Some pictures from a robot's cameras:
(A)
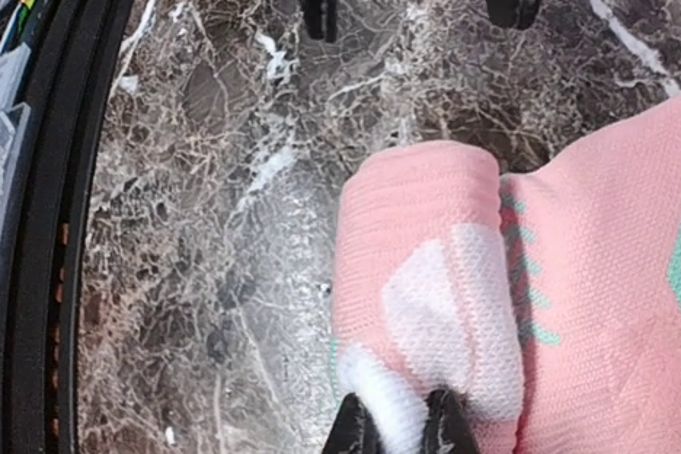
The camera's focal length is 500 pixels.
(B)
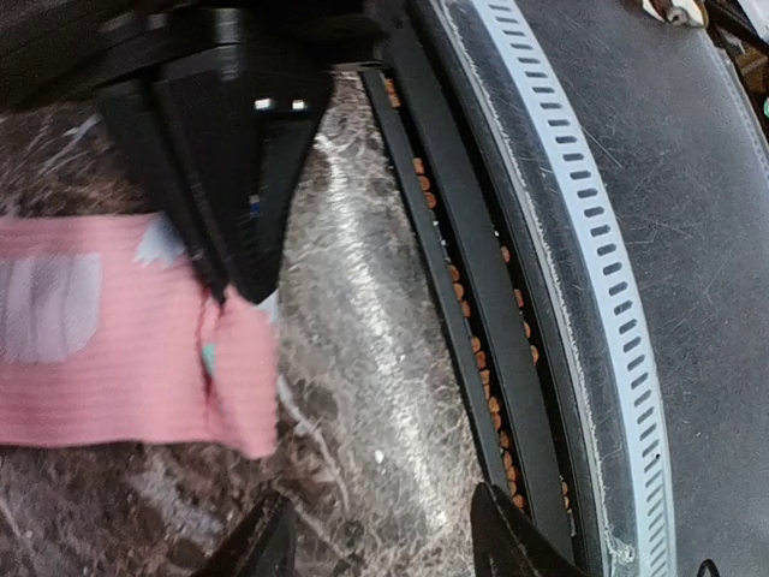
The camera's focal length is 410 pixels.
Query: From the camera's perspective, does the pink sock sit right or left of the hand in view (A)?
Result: right
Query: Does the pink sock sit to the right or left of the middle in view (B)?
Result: left
